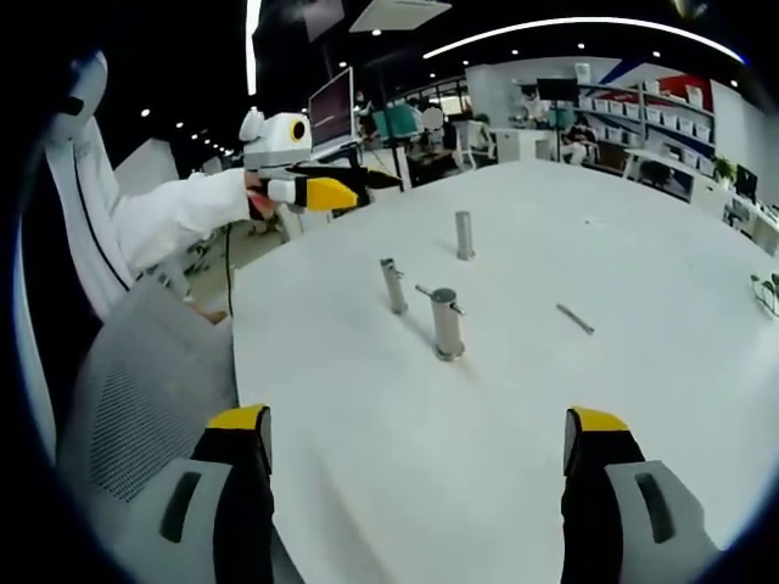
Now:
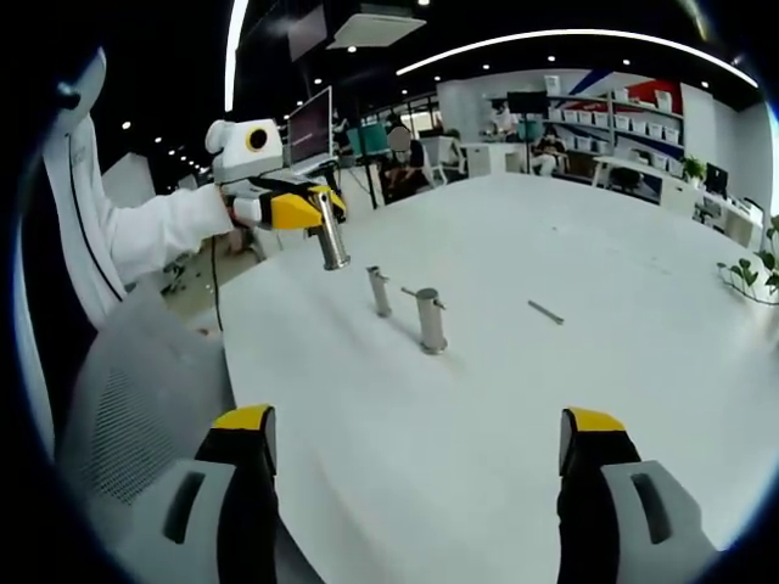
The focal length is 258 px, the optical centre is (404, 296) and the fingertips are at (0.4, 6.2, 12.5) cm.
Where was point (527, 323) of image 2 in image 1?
[553, 330]
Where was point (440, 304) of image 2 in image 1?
[457, 309]
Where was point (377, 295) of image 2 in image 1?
[392, 290]
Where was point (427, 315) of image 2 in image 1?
[443, 319]
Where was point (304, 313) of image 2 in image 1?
[317, 304]
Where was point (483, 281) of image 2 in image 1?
[509, 279]
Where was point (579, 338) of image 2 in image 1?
[608, 352]
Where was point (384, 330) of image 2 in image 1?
[398, 328]
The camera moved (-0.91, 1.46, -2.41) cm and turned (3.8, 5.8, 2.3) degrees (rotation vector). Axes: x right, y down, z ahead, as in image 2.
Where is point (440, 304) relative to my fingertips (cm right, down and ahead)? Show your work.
Match in image 1: (457, 309)
Lens distortion: small
With the camera's turn undone = (457, 309) rotated by (-3.8, -5.8, -2.3) degrees = (431, 324)
Shift in y = 324 - 304 = 20 px
Pixels from centre = 324 - 296 = 28 px
Depth = (focal length · move down - pixels from centre · move ahead) / shift = (258 · 1.46 - 28 · (-2.41)) / 20 = (376.68 - (-67.48)) / 20 = 444.16 / 20 = 22.2 cm
Right of the camera = (x - centre x) · depth / focal length = (440 - 404) · 22.2 / 258 = 3.1 cm
Down from the camera = (y - centre y) · depth / focal length = (304 - 296) · 22.2 / 258 = 0.7 cm
Offset = (right, down, depth) - fingertips = (3.1, 0.7, 22.2) - (0.4, 6.2, 12.5) = (2.7, -5.5, 9.7) cm
If I closed now, would that point be between the fingertips? no
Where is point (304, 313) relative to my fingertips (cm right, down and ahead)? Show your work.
Match in image 1: (317, 304)
Lens distortion: too large to triangulate
Depth by eye ≈ 34.4 cm
Right of the camera ≈ -14.1 cm
Down from the camera ≈ 2.3 cm
Offset = (right, down, depth) - fingertips = (-14.1, 2.3, 34.4) - (0.4, 6.2, 12.5) = (-14.5, -3.9, 21.9) cm
If I closed now, would that point be between the fingertips? no
